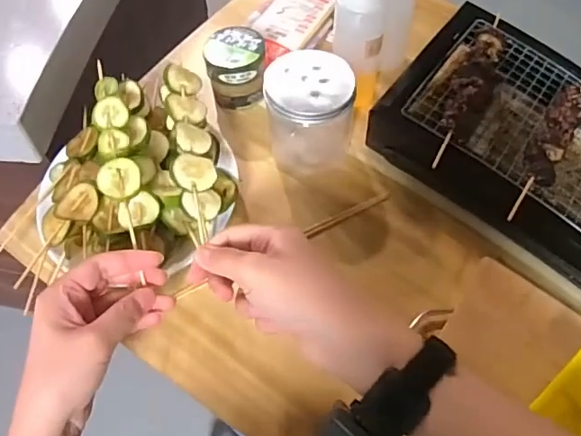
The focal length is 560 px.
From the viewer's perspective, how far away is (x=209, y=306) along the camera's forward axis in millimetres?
501

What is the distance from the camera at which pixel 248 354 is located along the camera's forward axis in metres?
0.48

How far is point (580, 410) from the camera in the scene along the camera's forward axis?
42.2 centimetres

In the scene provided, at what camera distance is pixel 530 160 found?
489 mm

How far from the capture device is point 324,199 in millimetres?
557

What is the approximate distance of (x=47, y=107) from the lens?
52.3 cm

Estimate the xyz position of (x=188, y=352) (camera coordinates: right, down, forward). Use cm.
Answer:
(-9.1, 11.9, 48.0)

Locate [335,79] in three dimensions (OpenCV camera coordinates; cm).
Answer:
(4.2, -13.0, 50.4)

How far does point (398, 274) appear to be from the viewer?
0.52m

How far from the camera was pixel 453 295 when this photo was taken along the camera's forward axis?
505mm

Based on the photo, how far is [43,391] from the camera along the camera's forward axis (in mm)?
341
